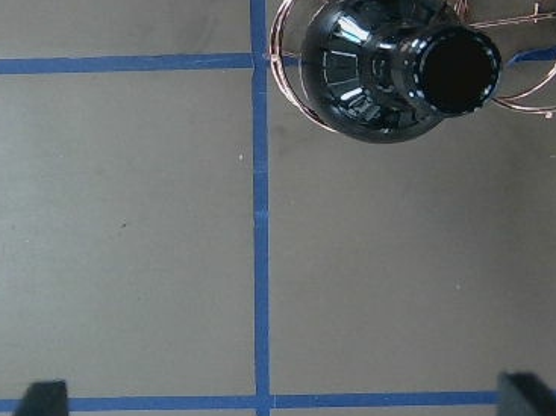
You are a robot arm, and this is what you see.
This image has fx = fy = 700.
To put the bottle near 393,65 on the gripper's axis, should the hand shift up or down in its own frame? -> Move up.
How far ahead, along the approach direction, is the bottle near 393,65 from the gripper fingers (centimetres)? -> The bottle near 393,65 is 8.2 cm ahead.
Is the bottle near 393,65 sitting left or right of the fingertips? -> The bottle near 393,65? right.
